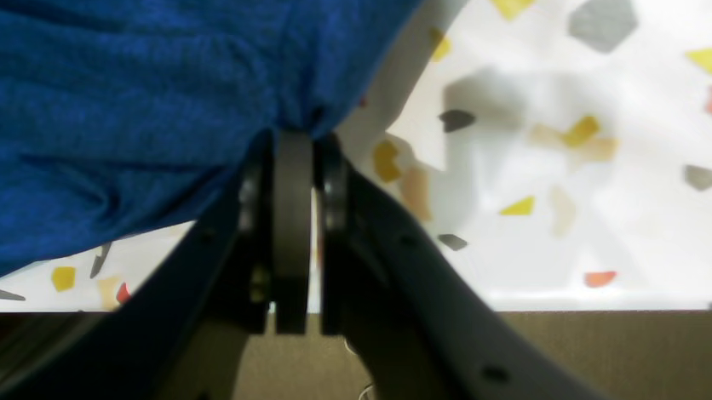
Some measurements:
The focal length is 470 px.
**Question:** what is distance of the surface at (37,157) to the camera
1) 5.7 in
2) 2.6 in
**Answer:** 1

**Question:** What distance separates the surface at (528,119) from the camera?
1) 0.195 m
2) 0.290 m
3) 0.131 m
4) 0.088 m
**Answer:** 3

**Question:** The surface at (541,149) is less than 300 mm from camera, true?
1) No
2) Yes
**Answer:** 2

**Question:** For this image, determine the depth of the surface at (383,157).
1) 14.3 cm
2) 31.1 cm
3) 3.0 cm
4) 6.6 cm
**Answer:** 1

